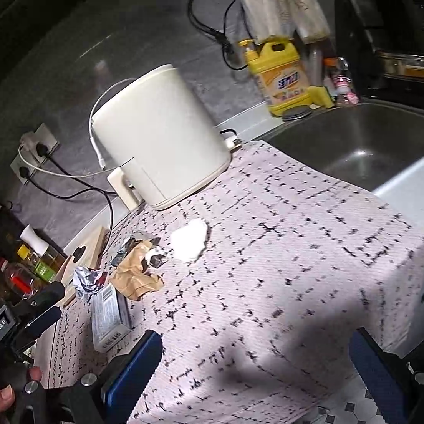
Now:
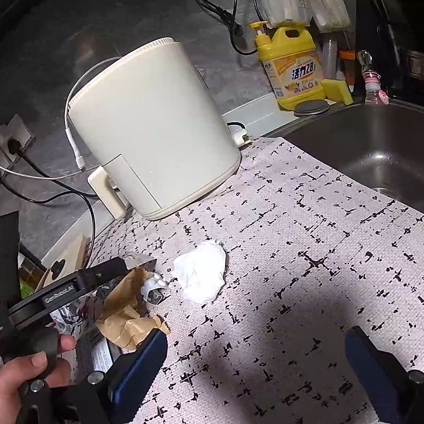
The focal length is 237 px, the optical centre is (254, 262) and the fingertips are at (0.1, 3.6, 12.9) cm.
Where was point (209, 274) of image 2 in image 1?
[194, 241]
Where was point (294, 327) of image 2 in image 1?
[247, 272]
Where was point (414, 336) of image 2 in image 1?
[337, 276]
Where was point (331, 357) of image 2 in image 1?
[269, 291]
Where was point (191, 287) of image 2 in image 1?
[181, 251]
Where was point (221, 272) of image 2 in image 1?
[203, 241]
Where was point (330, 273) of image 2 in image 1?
[278, 235]
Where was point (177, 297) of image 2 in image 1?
[171, 261]
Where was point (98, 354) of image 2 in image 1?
[109, 306]
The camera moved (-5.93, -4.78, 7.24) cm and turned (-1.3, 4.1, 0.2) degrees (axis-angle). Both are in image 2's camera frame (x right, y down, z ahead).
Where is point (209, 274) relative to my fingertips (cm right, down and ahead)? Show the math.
Match in image 1: (194, 241)
Lens distortion: small
Corrected for the turn = (194, 241) rotated by (1.3, -4.1, -0.2) degrees = (175, 235)
Shift in y = 235 - 274 = -39 px
Pixels from centre = 235 - 262 = -27 px
Depth = (focal length * move down - pixels from centre * move ahead) / shift = (237 * (-4.78) - (-27) * 7.24) / (-39) = (-1132.86 - (-195.48)) / (-39) = -937.38 / (-39) = 24.0 cm
Right of the camera = (x - centre x) * depth / focal length = (209 - 254) * 24.0 / 237 = -4.6 cm
Down from the camera = (y - centre y) * depth / focal length = (274 - 262) * 24.0 / 237 = 1.2 cm
Offset = (right, down, depth) - fingertips = (-4.6, 1.2, 24.0) - (0.1, 3.6, 12.9) = (-4.7, -2.4, 11.1) cm
Is that point where the fingertips would close? no
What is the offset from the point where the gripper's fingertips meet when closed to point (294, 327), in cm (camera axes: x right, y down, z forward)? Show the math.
Match in image 1: (247, 272)
Lens distortion: small
Corrected for the turn = (247, 272) rotated by (1.3, -4.1, -0.2) degrees = (230, 267)
Shift in x = 230 - 294 = -64 px
Pixels from centre = 230 - 254 = -24 px
Depth = (focal length * move right - pixels from centre * move ahead) / shift = (237 * (-5.93) - (-24) * 7.24) / (-64) = (-1405.41 - (-173.76)) / (-64) = -1231.65 / (-64) = 19.2 cm
Right of the camera: about 3.4 cm
Down from the camera: about 5.4 cm
Offset = (right, down, depth) - fingertips = (3.4, 5.4, 19.2) - (0.1, 3.6, 12.9) = (3.3, 1.8, 6.3) cm
Is that point where the fingertips would close? no
